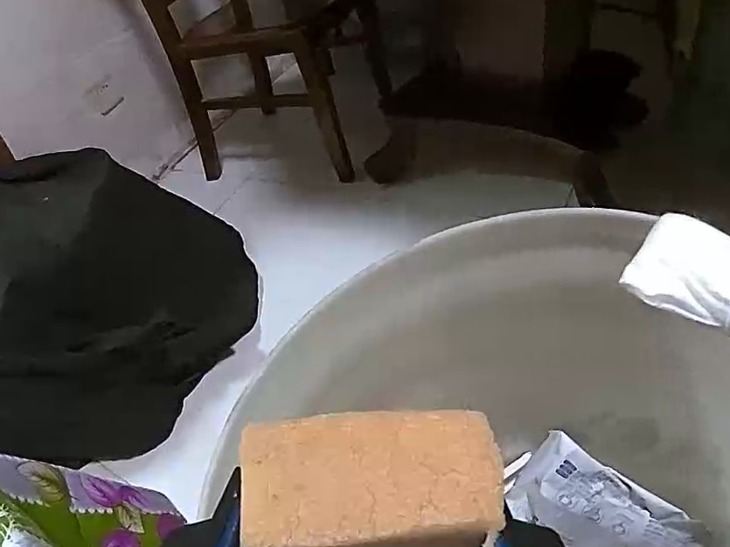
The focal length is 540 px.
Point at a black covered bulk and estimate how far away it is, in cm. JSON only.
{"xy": [58, 306], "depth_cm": 79.1}
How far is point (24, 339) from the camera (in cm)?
74.6
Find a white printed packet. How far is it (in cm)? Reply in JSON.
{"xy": [610, 515], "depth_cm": 27.6}
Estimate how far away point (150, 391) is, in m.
0.873
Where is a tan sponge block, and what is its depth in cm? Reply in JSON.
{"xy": [368, 495], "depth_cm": 9.3}
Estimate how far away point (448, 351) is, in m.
0.236
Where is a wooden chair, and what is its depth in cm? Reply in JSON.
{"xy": [225, 9], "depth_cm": 114.8}
